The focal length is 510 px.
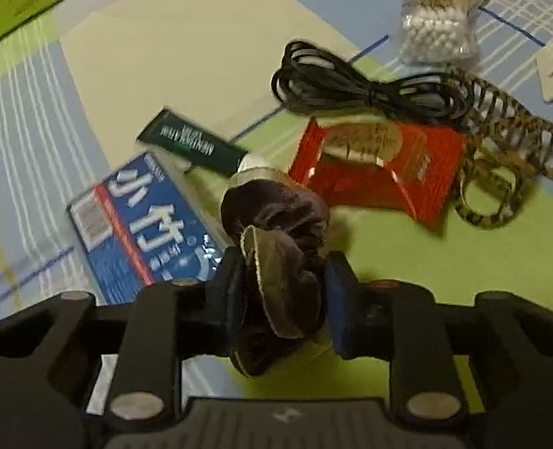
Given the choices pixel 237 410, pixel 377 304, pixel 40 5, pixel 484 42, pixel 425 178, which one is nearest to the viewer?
pixel 237 410

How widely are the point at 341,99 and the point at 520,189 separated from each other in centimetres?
9.5

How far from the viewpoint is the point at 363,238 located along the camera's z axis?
0.21 metres

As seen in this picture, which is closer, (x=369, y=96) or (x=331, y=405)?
(x=331, y=405)

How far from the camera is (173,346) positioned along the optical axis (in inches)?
3.23

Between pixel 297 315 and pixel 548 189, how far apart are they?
0.14 m

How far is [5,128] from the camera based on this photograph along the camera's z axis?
304 mm

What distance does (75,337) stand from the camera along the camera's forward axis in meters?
0.09

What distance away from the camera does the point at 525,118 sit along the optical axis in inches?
7.38

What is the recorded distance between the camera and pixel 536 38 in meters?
0.24

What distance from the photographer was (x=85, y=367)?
8.8 centimetres

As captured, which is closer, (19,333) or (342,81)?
(19,333)

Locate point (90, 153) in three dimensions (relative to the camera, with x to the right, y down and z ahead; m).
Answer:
(-0.106, -0.038, 0.274)

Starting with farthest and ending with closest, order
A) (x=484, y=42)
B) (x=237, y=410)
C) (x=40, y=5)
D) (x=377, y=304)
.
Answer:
(x=40, y=5)
(x=484, y=42)
(x=377, y=304)
(x=237, y=410)

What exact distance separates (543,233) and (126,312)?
169mm

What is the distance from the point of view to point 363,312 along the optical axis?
0.343 ft

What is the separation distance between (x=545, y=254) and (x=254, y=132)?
15.2cm

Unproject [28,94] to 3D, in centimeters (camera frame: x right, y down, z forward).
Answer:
(-17.4, -8.5, 31.7)

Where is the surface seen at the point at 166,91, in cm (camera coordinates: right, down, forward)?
(-6.6, -7.7, 28.7)

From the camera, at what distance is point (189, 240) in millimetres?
190

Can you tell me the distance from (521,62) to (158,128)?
19.7 cm

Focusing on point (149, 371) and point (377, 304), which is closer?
point (149, 371)

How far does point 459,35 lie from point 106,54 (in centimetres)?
23.0
